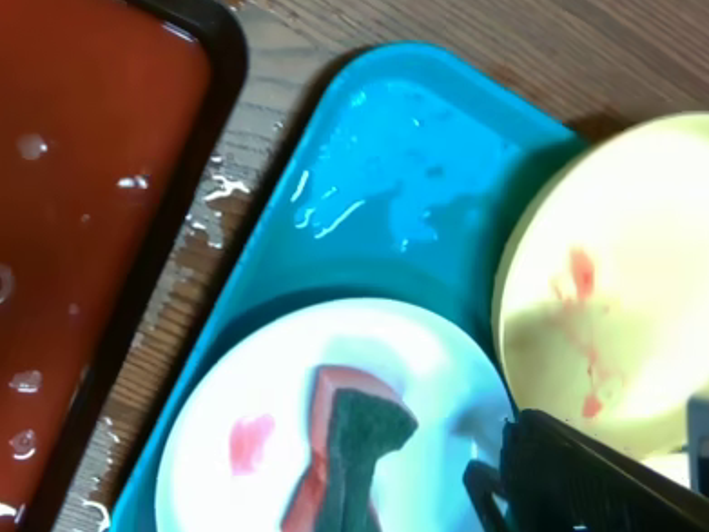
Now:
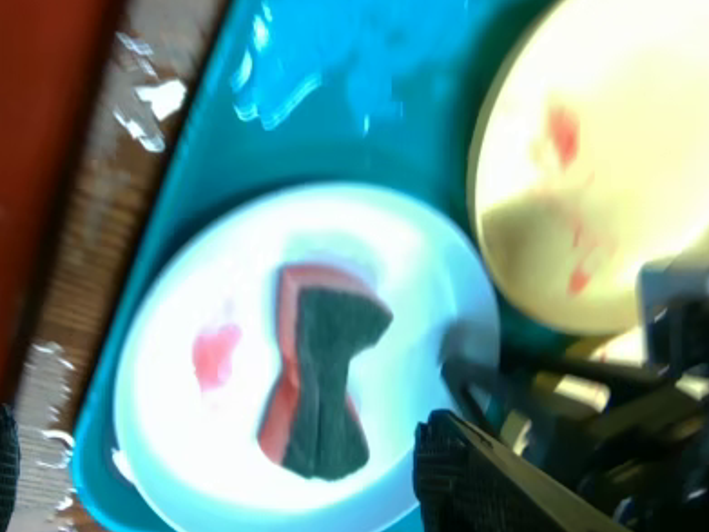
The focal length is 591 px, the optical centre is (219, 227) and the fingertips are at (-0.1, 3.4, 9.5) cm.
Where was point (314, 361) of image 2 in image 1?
[342, 459]
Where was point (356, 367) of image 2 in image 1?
[381, 469]
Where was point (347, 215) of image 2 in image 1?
[382, 327]
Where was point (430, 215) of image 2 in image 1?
[458, 333]
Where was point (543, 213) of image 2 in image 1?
[560, 341]
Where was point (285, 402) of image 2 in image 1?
[311, 495]
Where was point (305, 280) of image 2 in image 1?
[340, 382]
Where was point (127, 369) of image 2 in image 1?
[171, 448]
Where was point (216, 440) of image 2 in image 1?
[241, 523]
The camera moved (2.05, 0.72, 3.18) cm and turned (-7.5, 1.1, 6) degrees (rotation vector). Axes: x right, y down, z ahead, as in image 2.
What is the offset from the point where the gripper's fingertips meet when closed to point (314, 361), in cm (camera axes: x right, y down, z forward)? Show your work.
Same point in image 1: (342, 459)
Lens distortion: small
With the camera's turn undone = (342, 459) rotated by (7.5, -1.1, -6) degrees = (344, 360)
Shift in x = 344 − 314 = 30 px
Pixels from centre = 344 − 219 = 125 px
Depth = (focal length × move right − pixels from centre × move ahead) ÷ shift = (591 × 2.05 − 125 × 3.18) ÷ 30 = (1211.55 − 397.5) ÷ 30 = 814.05 ÷ 30 = 27.1 cm
Right of the camera = (x − centre x) × depth ÷ focal length = (314 − 219) × 27.1 ÷ 591 = 4.4 cm
Down from the camera = (y − centre y) × depth ÷ focal length = (361 − 227) × 27.1 ÷ 591 = 6.1 cm
From the fingertips = (right, down, depth) − fingertips = (4.4, 6.1, 27.1) − (-0.1, 3.4, 9.5) = (4.5, 2.7, 17.6) cm
Would the fingertips close on that exact spot? no
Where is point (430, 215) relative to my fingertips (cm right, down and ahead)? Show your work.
Same point in image 1: (458, 333)
Lens distortion: small
With the camera's turn undone = (458, 333) rotated by (7.5, -1.1, -6) degrees = (448, 230)
Shift in x = 448 − 430 = 18 px
Pixels from centre = 448 − 219 = 229 px
Depth = (focal length × move right − pixels from centre × move ahead) ÷ shift = (591 × 2.05 − 229 × 3.18) ÷ 18 = (1211.55 − 728.22) ÷ 18 = 483.33 ÷ 18 = 26.9 cm
Right of the camera = (x − centre x) × depth ÷ focal length = (430 − 219) × 26.9 ÷ 591 = 9.6 cm
Down from the camera = (y − centre y) × depth ÷ focal length = (215 − 227) × 26.9 ÷ 591 = -0.5 cm
From the fingertips = (right, down, depth) − fingertips = (9.6, -0.5, 26.9) − (-0.1, 3.4, 9.5) = (9.7, -3.9, 17.4) cm
Would the fingertips close on that exact spot? no
